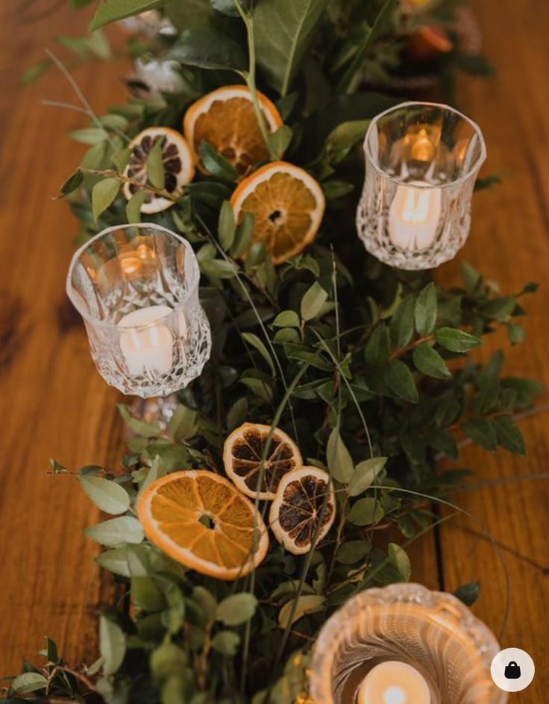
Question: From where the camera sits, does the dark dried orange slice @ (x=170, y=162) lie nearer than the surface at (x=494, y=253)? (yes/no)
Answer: Yes

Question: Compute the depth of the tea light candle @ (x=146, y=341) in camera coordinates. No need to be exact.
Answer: 648 millimetres

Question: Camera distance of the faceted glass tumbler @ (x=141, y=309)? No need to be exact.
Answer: 715 millimetres

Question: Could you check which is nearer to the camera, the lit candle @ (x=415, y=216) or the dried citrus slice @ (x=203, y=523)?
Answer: The dried citrus slice

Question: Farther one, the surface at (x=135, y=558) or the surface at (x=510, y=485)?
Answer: The surface at (x=510, y=485)

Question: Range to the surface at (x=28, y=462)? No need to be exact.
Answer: 784 millimetres

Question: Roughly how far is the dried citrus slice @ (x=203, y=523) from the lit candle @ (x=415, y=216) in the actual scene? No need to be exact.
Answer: 229 millimetres

